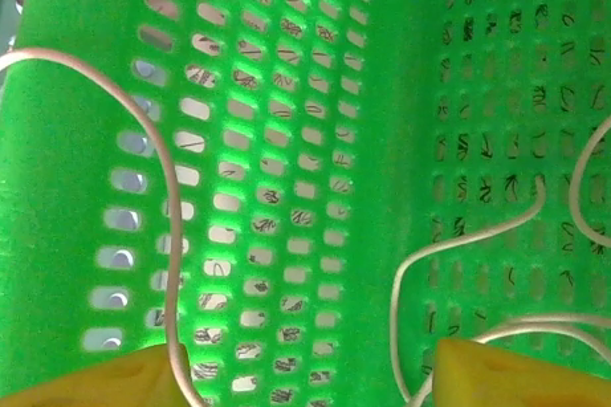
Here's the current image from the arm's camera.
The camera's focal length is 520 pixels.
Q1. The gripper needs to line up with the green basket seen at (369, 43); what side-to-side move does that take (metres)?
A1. Should be 0.02 metres to the right.

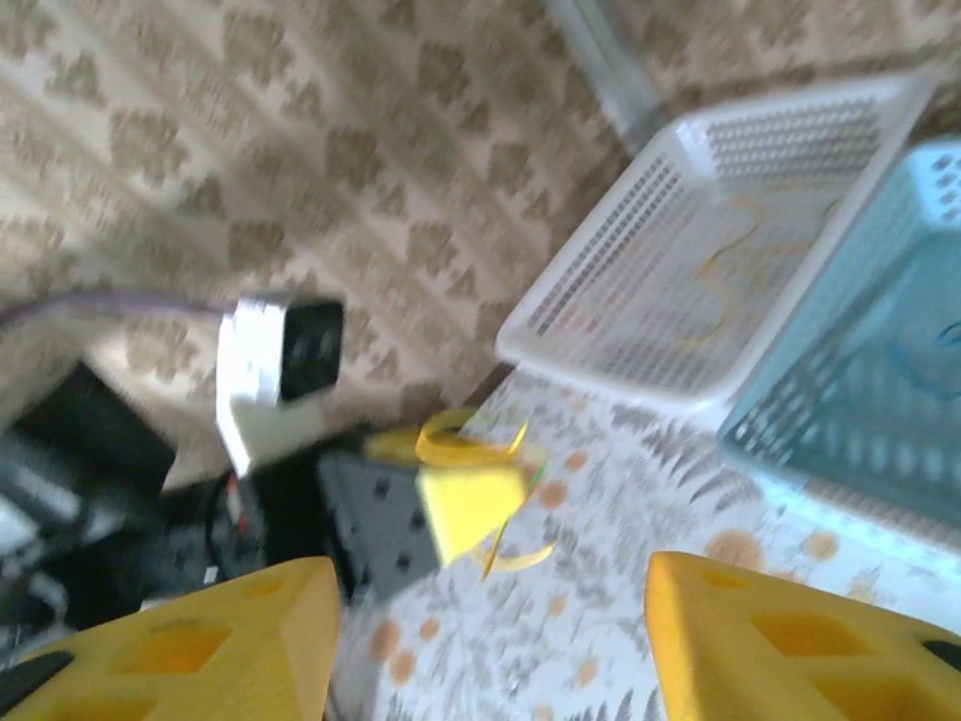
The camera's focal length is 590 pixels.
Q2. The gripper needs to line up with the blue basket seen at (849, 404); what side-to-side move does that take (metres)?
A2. Should be 0.27 metres to the right.

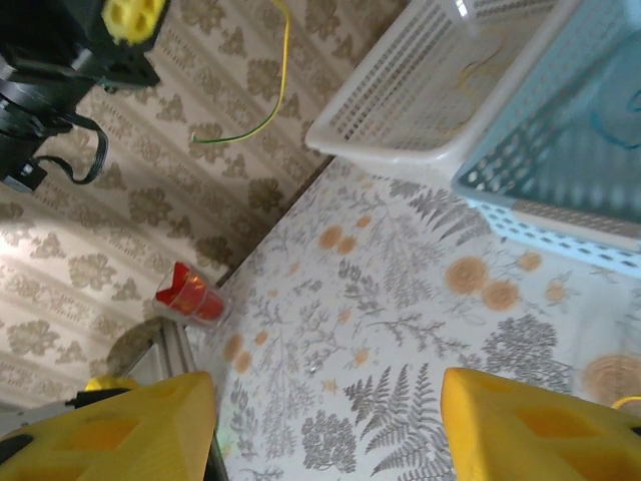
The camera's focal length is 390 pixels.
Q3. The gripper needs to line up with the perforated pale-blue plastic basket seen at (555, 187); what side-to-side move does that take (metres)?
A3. Should be 0.22 metres to the right.

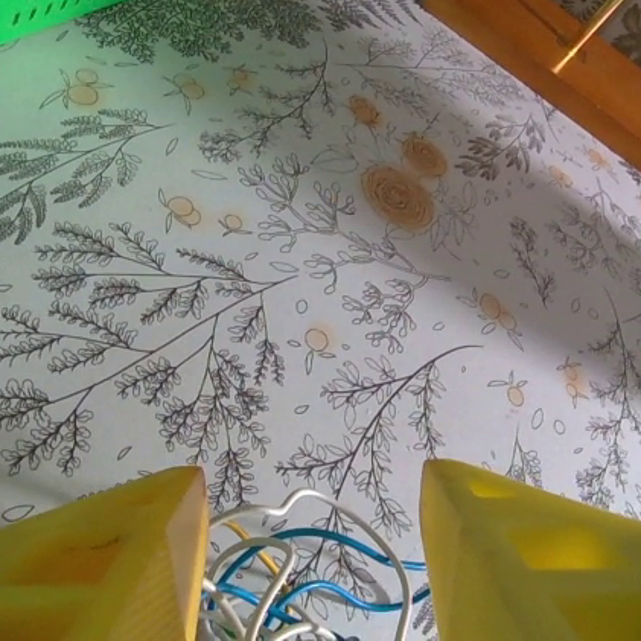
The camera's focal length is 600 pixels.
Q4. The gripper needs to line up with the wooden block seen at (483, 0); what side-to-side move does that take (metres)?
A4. Should be 0.12 metres to the right.

